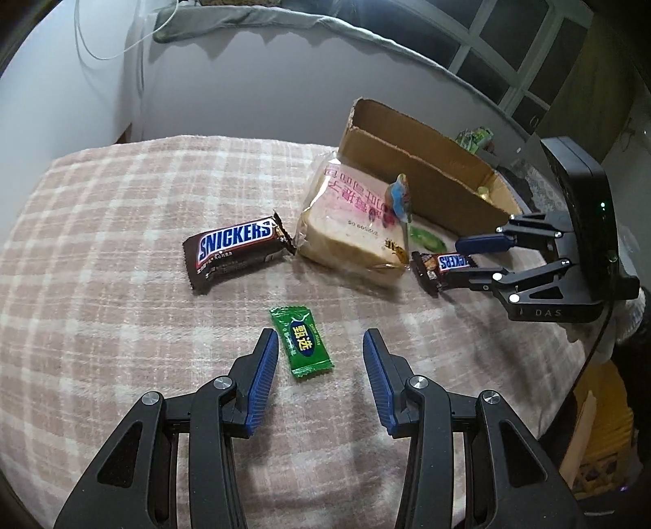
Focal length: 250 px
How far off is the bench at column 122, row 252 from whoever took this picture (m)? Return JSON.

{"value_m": 0.140}

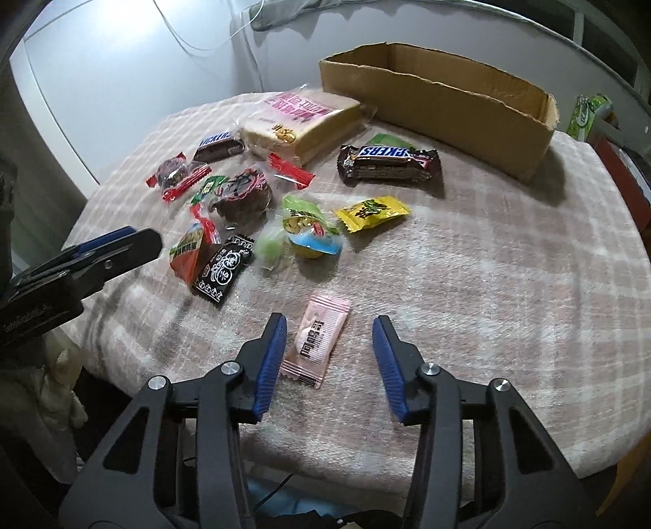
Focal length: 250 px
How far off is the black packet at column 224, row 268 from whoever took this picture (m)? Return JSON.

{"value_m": 0.149}

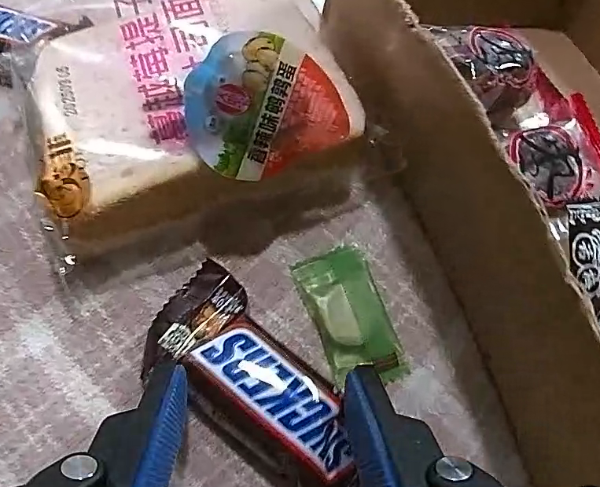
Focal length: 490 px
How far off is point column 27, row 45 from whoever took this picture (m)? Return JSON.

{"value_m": 0.162}

